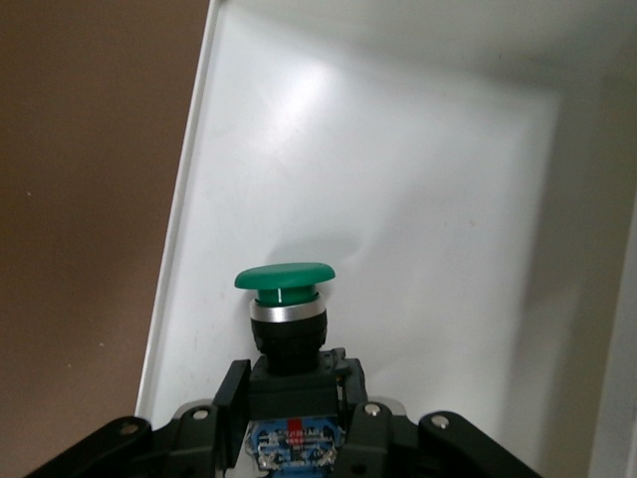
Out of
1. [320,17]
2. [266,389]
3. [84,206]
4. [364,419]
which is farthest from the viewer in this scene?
[84,206]

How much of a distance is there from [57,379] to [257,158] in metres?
0.214

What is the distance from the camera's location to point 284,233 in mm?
172

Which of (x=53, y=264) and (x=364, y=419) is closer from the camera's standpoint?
(x=364, y=419)

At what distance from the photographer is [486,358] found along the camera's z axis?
17.6cm

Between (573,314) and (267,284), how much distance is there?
0.470 ft

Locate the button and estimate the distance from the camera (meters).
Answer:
(286, 299), 0.139 meters

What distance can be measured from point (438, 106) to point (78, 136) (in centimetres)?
22.7

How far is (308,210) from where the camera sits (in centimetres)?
17.3

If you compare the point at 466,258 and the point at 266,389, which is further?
the point at 466,258

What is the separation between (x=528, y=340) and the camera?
0.177 meters

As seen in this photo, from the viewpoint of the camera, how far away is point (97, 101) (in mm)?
252

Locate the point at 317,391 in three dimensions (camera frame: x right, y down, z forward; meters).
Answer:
(-0.001, 0.053, 0.135)

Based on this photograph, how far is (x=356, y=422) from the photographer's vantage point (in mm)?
111

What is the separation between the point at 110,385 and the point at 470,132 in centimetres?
26.8

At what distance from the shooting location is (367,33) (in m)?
0.173

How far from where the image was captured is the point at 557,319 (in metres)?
0.177

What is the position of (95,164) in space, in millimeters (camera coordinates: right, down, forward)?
(-149, -50, 253)
